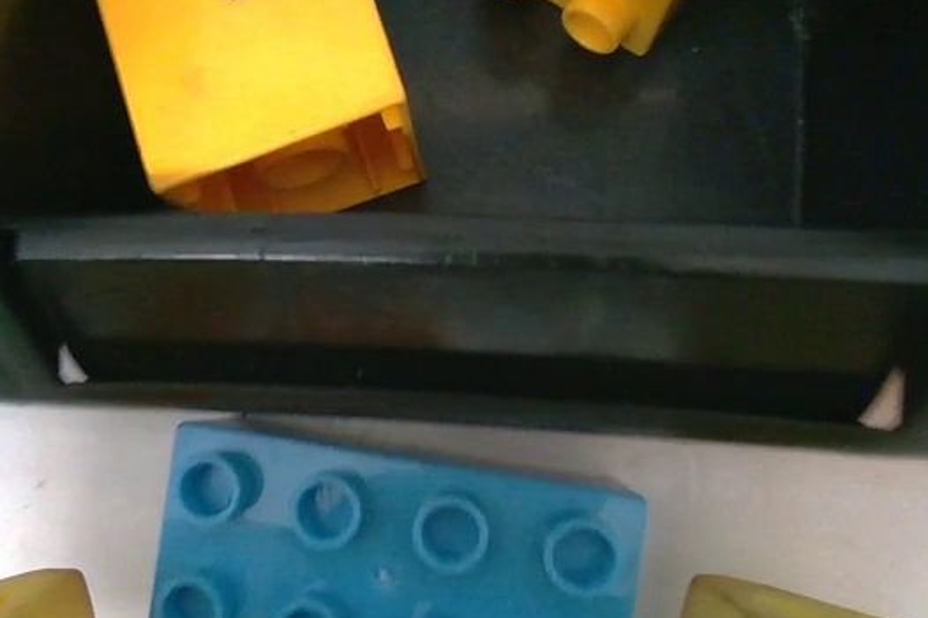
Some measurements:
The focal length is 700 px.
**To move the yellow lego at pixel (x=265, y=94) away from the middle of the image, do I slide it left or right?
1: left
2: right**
1

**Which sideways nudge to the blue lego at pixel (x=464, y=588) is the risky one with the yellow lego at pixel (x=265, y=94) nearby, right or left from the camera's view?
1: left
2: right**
1

